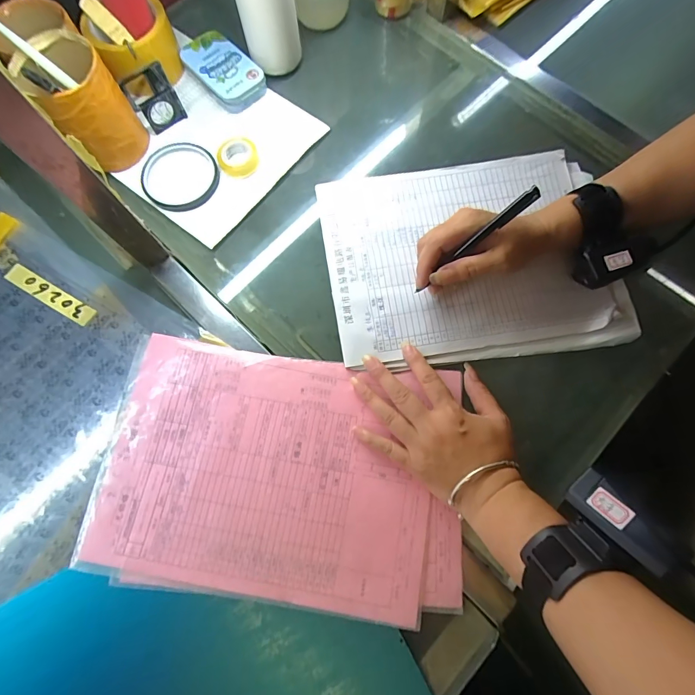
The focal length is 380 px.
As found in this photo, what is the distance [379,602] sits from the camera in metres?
0.324

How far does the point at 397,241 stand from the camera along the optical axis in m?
0.418

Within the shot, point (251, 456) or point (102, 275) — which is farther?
point (102, 275)

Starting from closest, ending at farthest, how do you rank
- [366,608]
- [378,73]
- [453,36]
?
[366,608] → [453,36] → [378,73]

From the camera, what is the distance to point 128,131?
427 millimetres

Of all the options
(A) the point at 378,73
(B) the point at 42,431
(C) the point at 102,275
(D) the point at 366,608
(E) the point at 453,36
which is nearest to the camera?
(D) the point at 366,608

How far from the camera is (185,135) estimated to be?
0.493 meters

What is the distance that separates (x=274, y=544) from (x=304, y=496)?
0.048 metres

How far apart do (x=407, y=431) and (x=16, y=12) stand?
22.97 inches

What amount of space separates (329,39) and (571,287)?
0.454 m

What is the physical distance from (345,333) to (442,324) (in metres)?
0.100

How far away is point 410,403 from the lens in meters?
0.348

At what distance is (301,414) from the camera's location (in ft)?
1.207

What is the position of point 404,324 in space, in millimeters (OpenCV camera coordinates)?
(59, -24, 391)

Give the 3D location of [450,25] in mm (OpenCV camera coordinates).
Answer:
(140, -438, 518)

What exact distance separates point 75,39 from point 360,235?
0.332 metres

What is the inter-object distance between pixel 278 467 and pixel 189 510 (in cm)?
8.7

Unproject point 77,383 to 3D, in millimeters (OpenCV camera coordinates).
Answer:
(-264, 35, 377)

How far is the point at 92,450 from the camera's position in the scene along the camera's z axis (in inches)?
14.15

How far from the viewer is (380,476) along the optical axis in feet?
1.162

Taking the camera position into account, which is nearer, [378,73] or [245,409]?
[245,409]

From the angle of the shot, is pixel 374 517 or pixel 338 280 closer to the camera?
pixel 374 517

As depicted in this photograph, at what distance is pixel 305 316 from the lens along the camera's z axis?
16.19 inches
